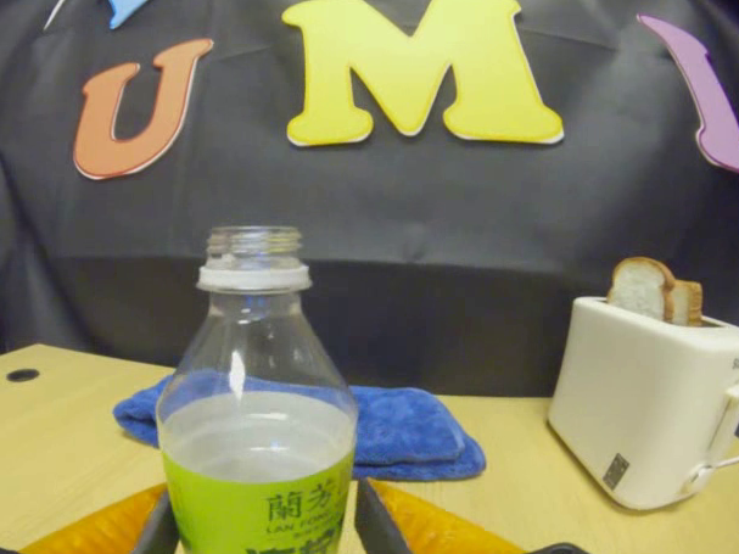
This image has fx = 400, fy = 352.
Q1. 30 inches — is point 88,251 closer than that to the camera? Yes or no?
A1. Yes

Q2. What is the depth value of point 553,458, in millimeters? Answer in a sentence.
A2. Seen from the camera, point 553,458 lies at a depth of 327 millimeters.

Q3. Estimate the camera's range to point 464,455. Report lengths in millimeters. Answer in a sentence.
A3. Measured from the camera, point 464,455 is 306 millimeters away.

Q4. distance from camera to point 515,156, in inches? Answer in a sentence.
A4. Point 515,156 sits 18.8 inches from the camera.

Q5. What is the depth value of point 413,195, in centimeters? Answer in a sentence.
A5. The depth of point 413,195 is 50.3 centimeters.

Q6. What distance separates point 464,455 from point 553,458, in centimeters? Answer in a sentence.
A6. Measured in 3D, the distance from point 464,455 to point 553,458 is 10.7 centimeters.

